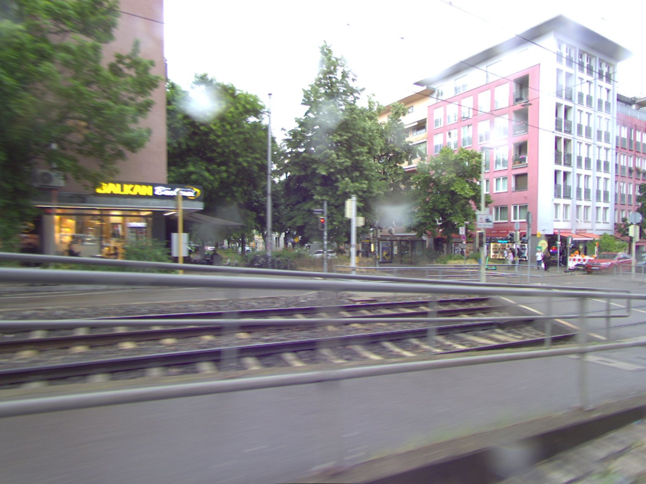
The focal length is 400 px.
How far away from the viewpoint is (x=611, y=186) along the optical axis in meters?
43.6

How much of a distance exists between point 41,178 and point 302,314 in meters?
13.3

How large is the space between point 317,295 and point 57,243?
1271cm

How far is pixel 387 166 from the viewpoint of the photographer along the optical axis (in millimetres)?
41626

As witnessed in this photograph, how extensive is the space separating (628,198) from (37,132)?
54.7m

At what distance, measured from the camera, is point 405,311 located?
32.2ft

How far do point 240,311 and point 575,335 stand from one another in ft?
22.9

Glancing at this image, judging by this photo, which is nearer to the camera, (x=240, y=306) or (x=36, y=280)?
(x=240, y=306)

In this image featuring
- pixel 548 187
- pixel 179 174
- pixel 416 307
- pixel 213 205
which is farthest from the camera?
pixel 548 187

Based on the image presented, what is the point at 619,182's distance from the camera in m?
44.5

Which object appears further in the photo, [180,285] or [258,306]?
[180,285]

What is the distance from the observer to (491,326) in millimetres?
8769

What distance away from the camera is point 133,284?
47.3 feet

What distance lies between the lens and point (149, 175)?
1865cm

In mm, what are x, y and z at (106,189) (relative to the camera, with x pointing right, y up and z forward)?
(-9201, 2153, 16849)

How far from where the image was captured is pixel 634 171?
46.1 meters

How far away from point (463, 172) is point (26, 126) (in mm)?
30482

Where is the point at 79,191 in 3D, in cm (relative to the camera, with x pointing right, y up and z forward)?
(-1054, 209, 1718)

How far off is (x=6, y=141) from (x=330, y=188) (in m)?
15.1

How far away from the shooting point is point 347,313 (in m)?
10.0

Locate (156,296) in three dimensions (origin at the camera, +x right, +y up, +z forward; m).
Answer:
(-4.80, -1.52, 11.44)

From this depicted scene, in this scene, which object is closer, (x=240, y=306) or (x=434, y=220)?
(x=240, y=306)

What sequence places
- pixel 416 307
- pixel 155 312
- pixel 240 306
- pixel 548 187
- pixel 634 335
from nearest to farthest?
pixel 634 335, pixel 155 312, pixel 240 306, pixel 416 307, pixel 548 187
